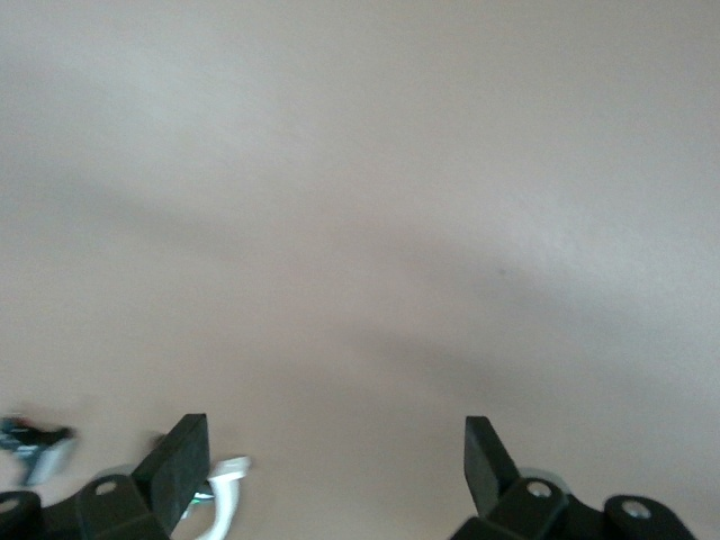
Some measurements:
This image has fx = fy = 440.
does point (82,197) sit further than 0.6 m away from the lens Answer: No
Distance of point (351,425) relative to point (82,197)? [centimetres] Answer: Approx. 31.6 cm
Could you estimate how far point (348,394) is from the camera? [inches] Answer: Approx. 16.4 in
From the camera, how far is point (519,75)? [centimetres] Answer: Approx. 36.1 cm
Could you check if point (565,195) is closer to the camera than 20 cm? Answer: No
